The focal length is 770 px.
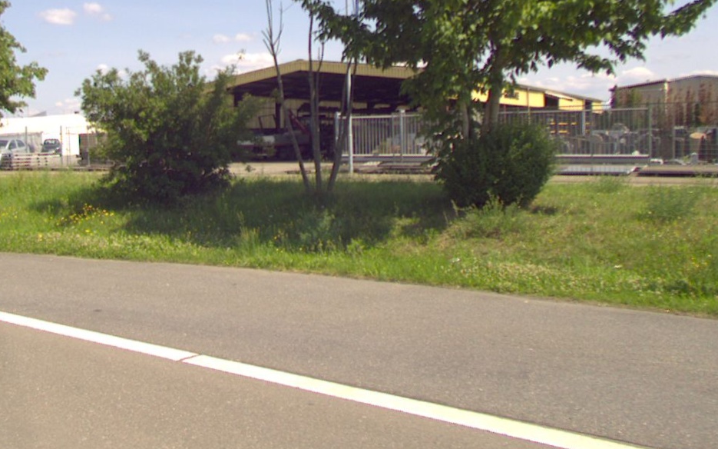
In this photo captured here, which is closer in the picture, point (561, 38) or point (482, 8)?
point (482, 8)

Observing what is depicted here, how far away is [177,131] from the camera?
13.5 meters

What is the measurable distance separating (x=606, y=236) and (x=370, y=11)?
224 inches

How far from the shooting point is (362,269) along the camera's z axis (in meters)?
9.84

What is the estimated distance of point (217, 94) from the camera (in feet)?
44.6

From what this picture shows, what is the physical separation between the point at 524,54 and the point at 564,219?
2309mm

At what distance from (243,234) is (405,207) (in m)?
2.56

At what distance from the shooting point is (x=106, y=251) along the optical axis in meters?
11.0

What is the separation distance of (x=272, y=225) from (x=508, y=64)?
4.32 m

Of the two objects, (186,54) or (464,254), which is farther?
(186,54)

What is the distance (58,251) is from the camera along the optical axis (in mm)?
11321

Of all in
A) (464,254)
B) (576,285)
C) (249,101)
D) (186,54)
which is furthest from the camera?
(249,101)

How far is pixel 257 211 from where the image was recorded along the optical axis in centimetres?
1309

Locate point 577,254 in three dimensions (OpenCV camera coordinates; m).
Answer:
(2.55, 0.32, 10.03)

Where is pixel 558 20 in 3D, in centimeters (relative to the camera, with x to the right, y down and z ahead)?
(256, -260, 1053)

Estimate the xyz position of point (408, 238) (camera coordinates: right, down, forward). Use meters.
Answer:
(0.66, 0.18, 11.38)

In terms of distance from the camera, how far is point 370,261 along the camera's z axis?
1009 cm

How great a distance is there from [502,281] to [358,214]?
3.96 metres

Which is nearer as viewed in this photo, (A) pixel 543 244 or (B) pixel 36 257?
(A) pixel 543 244

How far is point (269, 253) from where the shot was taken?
10.7 m

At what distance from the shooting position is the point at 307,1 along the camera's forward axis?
11.1 metres

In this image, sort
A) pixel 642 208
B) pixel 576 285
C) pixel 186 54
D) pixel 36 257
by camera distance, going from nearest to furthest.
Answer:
pixel 576 285 → pixel 36 257 → pixel 642 208 → pixel 186 54

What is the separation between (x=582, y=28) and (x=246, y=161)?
6.34m
